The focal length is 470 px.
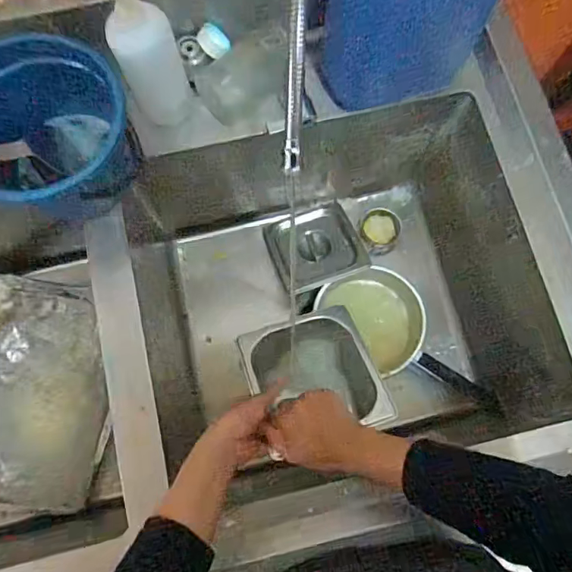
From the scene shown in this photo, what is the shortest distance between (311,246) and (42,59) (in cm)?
51.0

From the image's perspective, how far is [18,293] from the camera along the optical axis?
84.1cm

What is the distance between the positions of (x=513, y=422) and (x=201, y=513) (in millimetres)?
444

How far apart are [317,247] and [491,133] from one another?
1.177 ft

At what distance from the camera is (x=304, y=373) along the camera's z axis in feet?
2.17

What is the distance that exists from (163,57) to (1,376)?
0.62m

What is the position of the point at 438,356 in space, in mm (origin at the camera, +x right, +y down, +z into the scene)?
(283, 130, 864)

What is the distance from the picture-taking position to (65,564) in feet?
2.29

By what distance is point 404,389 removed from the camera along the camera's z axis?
0.80 meters

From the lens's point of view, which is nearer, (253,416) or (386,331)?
(253,416)

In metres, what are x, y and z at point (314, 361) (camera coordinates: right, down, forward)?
(0.041, 0.108, 0.669)

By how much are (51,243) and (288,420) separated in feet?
1.92

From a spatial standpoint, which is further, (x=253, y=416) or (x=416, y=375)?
(x=416, y=375)

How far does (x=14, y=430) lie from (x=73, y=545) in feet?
0.72

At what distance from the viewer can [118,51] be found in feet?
1.70

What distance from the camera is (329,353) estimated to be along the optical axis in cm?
68.0

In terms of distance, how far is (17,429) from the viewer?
2.651 ft

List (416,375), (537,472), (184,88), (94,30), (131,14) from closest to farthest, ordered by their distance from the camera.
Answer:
1. (537,472)
2. (131,14)
3. (94,30)
4. (184,88)
5. (416,375)

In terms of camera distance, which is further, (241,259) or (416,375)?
(241,259)

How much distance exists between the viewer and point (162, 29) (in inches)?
20.46

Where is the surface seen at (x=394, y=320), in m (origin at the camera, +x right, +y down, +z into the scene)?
(0.194, 0.062, 0.838)

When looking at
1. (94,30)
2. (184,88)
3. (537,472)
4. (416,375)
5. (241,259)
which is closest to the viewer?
(537,472)

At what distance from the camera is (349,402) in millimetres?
660
